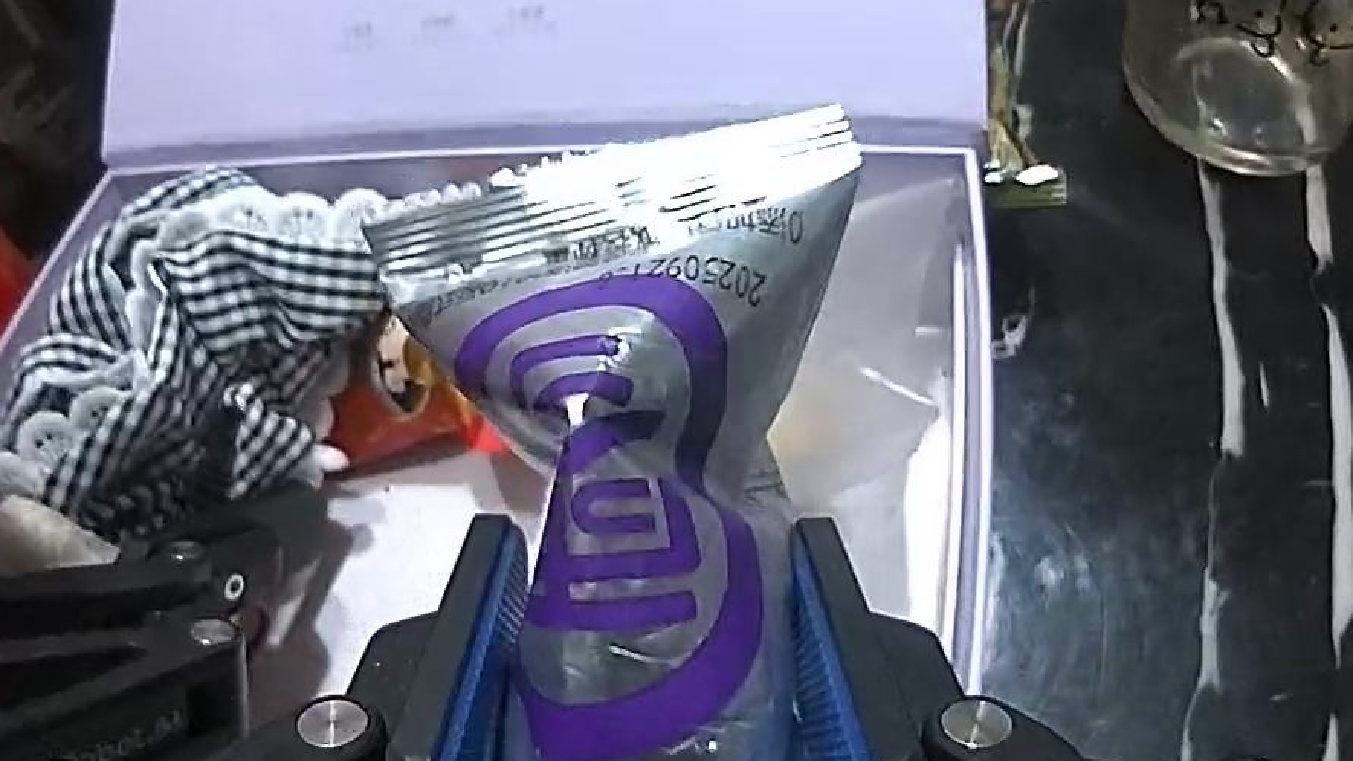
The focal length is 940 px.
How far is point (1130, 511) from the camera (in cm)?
17.1
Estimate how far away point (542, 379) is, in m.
0.10
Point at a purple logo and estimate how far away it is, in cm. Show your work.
Location: (632, 531)
Edge pixels: (578, 285), (665, 746)
Size in pixels = √((665 - 578)² + (746 - 285)²) = 469 px
Physical size ≈ 4.9 cm
Depth = focal length × physical size / size in pixels = 940 × 4.9 / 469 = 9.8 cm
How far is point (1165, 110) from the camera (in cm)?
22.0
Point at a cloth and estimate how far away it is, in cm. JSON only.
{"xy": [182, 379], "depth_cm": 16.2}
